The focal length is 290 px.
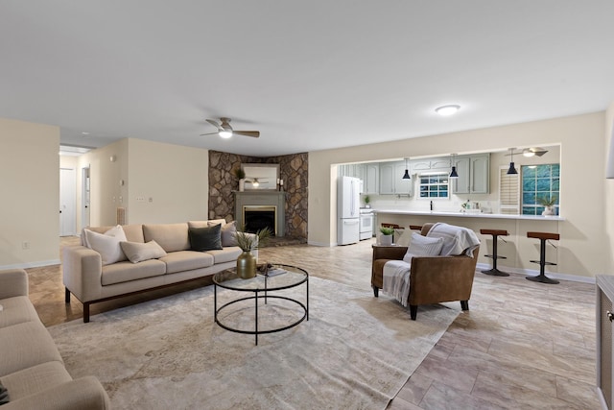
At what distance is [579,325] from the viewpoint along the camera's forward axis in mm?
2842

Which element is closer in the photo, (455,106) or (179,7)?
(179,7)

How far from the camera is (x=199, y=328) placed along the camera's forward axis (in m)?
2.70

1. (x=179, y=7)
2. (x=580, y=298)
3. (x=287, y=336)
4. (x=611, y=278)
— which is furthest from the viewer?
(x=580, y=298)

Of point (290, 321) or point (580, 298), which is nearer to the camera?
point (290, 321)

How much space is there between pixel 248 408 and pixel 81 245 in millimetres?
2853

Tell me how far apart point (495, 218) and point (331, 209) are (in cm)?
349

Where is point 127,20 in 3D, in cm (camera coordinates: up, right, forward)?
(130, -127, 207)

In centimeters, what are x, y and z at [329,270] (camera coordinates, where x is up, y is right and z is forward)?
(-110, 38, 491)

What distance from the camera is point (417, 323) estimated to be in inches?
112

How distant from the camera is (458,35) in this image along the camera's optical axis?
2.22 m

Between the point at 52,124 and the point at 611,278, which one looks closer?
the point at 611,278

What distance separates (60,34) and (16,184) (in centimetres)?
396

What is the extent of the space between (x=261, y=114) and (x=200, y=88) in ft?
3.70

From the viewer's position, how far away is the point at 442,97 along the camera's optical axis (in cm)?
352

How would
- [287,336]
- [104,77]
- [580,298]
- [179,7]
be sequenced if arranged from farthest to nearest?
[580,298], [104,77], [287,336], [179,7]

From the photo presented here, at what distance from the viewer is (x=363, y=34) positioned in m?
2.22

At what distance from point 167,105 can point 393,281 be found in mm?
3620

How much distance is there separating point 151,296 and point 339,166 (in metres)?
5.44

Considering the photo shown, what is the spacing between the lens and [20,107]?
403 centimetres

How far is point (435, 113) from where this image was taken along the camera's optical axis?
4.17 meters

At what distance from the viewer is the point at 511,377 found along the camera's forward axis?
2.01m

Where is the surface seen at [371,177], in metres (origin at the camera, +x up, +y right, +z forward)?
(0.88, 2.04, 9.22)
